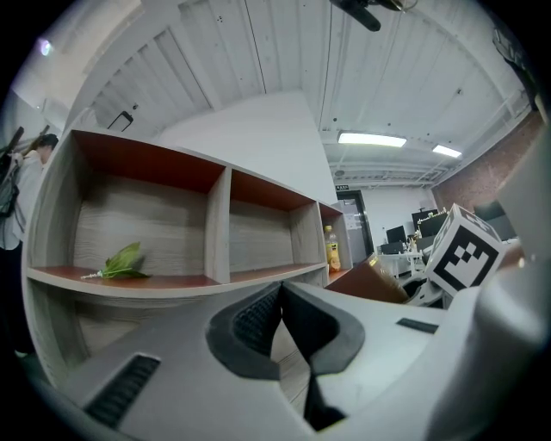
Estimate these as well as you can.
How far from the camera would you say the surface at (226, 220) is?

About 7.8 inches.

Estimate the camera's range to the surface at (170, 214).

About 9.5 inches.

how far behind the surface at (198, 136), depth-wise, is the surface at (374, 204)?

About 81.7 inches.

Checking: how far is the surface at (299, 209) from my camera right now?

About 18.7 inches.

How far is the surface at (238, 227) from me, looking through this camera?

About 13.9 inches.

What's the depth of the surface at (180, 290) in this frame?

About 5.0 inches.

